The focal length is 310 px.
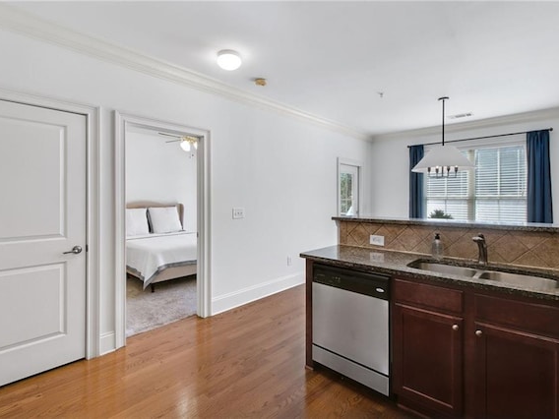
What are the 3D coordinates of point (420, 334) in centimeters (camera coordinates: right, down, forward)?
(83, 74, 183)

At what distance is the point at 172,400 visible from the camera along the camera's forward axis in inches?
79.6

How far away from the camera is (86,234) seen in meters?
2.52

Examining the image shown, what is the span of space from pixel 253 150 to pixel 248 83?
2.66ft

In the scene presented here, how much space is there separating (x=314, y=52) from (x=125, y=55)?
1.64 m

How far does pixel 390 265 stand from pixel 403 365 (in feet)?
2.00

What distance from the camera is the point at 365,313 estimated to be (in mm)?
2043

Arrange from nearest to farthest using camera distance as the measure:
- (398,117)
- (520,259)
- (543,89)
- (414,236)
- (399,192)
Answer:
(520,259)
(414,236)
(543,89)
(398,117)
(399,192)

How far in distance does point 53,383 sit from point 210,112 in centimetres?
273

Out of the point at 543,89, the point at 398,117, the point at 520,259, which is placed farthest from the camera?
the point at 398,117

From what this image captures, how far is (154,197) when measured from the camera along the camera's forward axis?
6553 mm

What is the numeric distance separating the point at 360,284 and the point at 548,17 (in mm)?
2336

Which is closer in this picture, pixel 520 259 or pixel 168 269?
pixel 520 259

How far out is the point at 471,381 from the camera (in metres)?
1.66

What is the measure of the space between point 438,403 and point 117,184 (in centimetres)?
282

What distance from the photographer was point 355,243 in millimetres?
2737

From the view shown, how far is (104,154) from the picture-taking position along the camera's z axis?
2606 mm

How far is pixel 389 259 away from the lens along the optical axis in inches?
87.2

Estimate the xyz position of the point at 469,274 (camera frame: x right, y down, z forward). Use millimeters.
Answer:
(1264, 435, 2063)

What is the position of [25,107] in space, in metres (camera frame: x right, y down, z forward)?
(-1.82, -0.73, 2.20)

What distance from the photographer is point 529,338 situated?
1502mm

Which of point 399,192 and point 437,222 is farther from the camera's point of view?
point 399,192

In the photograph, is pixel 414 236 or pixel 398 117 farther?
pixel 398 117
